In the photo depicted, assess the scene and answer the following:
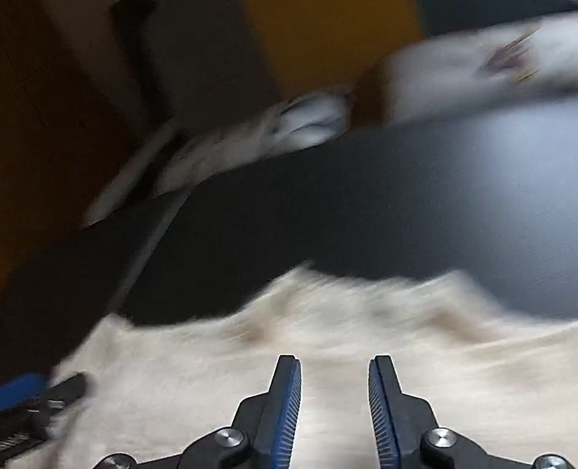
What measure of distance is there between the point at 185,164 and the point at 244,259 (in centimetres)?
60.1

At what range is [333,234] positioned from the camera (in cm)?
27.9

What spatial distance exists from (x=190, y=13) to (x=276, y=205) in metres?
0.832

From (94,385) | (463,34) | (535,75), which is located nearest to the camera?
(94,385)

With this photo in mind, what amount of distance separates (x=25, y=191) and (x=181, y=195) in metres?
1.017

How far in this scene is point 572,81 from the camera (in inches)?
17.31

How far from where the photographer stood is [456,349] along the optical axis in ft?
0.517

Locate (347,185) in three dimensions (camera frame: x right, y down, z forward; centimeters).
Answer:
(4.9, -4.2, 31.7)

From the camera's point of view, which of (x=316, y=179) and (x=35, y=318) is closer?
(x=316, y=179)

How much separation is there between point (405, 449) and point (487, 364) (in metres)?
0.103

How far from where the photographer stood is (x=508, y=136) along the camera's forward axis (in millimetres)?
266

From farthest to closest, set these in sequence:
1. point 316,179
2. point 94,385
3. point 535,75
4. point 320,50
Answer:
point 320,50 > point 535,75 > point 316,179 > point 94,385

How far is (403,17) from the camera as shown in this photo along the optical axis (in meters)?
0.702

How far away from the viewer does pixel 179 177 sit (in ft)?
2.737

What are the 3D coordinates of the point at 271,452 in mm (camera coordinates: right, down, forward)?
(-5, 45, 70)

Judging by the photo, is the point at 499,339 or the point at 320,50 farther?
the point at 320,50

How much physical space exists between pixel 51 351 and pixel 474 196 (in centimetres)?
48.6

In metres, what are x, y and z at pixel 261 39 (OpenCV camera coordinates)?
(-0.081, -0.490, 0.856)

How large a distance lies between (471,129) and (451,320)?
20.1 cm

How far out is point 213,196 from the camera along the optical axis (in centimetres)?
43.4

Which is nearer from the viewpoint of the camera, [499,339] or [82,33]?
[499,339]

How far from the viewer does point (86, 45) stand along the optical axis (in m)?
1.275

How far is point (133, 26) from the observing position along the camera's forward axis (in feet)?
3.355
